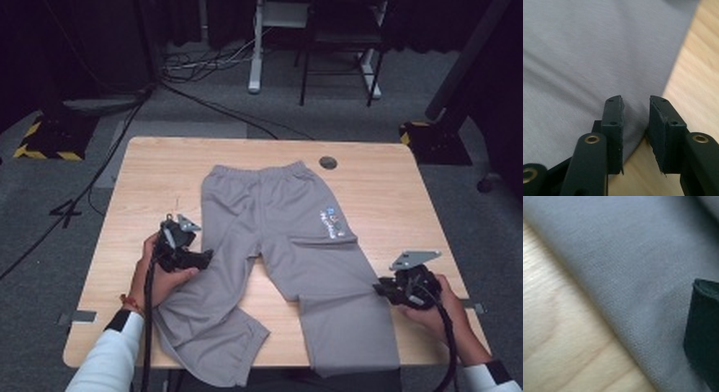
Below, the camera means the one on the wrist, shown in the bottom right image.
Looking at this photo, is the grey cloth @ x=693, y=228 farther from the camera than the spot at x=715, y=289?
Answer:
Yep.
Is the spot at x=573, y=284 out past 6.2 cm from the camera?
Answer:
Yep.
